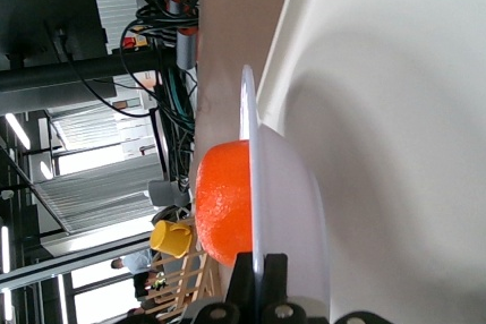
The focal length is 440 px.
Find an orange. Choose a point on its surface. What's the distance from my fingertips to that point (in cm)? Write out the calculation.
Where the fingertips would meet: at (262, 275), depth ≈ 16.4 cm
Orange: at (222, 177), depth ≈ 21.5 cm
Ahead = object depth - fingertip depth = 21.5 - 16.4 = 5.1 cm
Right of the fingertips ≈ -2.3 cm
Down from the fingertips ≈ -3.0 cm
Straight-line distance = √(ahead² + right² + down²) = √(5.1² + (-2.3)² + (-3.0)²) = 6.3 cm
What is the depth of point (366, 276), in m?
0.25
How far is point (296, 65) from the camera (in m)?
0.28
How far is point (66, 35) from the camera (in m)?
0.82
